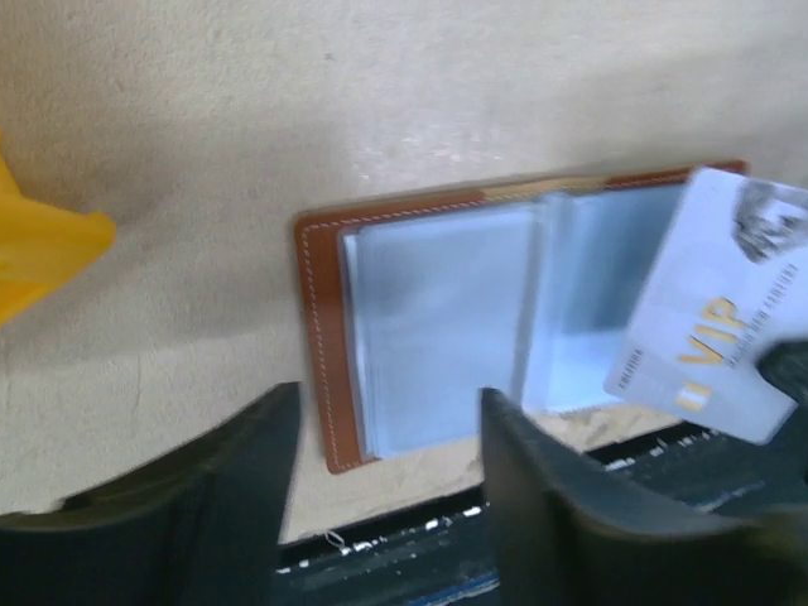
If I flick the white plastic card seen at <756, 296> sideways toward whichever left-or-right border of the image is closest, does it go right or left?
right
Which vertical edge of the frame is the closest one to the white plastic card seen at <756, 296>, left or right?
right
